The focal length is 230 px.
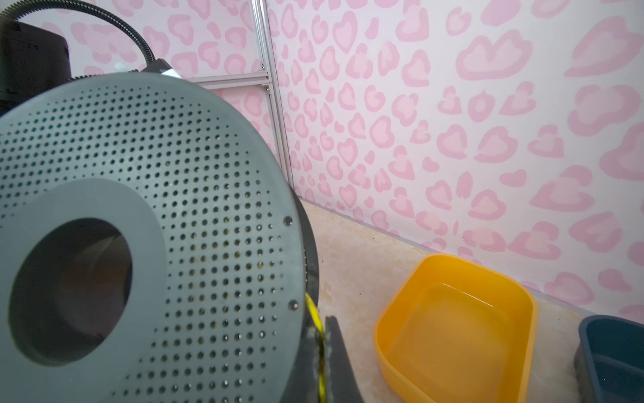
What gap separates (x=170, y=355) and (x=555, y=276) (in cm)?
58.5

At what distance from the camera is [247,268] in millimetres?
89

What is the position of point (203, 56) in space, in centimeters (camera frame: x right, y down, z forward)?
(-31.9, -37.2, 61.4)

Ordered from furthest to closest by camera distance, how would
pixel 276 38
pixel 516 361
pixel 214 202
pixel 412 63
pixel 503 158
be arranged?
pixel 276 38
pixel 412 63
pixel 503 158
pixel 516 361
pixel 214 202

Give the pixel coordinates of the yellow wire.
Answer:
[314, 311]

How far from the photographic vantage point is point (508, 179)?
0.407m

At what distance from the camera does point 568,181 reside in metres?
0.356

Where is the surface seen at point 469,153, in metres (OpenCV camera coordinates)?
(0.290, -0.089, 0.438)

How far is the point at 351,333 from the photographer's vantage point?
38.3 cm

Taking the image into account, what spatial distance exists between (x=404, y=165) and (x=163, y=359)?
1.780 ft

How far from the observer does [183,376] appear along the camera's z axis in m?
0.080

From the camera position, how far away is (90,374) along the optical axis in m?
0.082

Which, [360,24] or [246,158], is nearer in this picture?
[246,158]

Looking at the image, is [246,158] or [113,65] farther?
[113,65]

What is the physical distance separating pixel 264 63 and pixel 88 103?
2.333 feet

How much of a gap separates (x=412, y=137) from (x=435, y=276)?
0.279 metres

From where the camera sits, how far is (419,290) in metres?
0.422

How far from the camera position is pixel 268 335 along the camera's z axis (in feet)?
0.267
